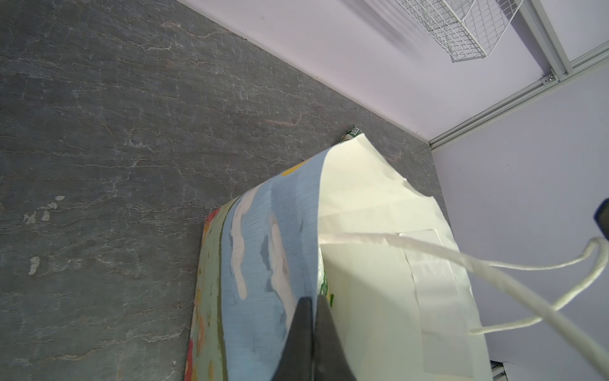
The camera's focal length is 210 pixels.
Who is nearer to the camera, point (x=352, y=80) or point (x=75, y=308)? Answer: Point (x=75, y=308)
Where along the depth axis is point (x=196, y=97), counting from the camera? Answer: About 0.383 meters
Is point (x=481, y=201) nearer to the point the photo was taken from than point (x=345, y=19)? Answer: No
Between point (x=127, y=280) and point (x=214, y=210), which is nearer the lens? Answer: Point (x=127, y=280)
